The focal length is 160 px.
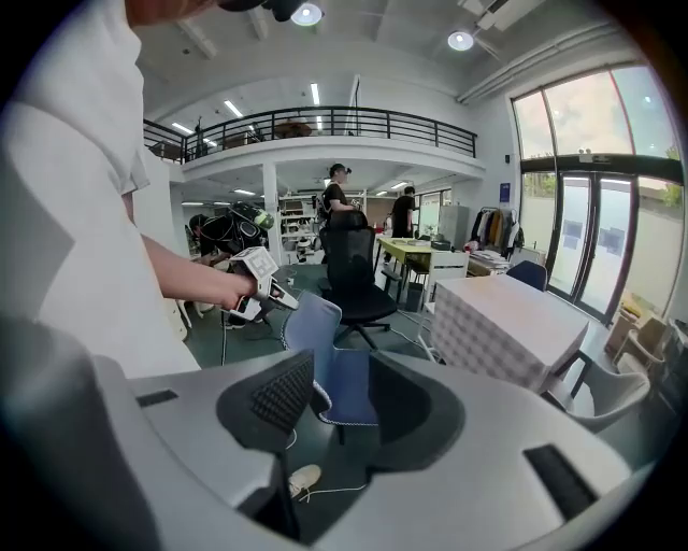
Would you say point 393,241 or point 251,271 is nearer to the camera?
point 251,271

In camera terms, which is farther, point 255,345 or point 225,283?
point 255,345

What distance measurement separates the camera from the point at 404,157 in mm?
3070

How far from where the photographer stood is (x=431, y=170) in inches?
148.17

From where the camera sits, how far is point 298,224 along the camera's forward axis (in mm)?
3792

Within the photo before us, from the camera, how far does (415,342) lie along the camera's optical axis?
4.571 feet

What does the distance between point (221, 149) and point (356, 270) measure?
4.681 m

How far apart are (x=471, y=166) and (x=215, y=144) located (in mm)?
6716

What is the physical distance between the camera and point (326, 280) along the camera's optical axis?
1.258 meters

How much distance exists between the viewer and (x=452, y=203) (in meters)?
4.581

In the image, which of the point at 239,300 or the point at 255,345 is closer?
the point at 239,300

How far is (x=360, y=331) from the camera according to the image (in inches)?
55.29

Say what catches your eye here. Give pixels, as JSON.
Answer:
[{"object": "chair", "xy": [339, 382]}]

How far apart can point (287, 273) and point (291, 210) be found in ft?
4.862

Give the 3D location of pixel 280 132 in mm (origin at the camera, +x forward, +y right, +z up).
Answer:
(3131, -1544, 3460)

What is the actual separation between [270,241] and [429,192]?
5581mm

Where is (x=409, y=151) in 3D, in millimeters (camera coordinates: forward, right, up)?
(3012, 1500, 2745)

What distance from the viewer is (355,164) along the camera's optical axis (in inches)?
142.20
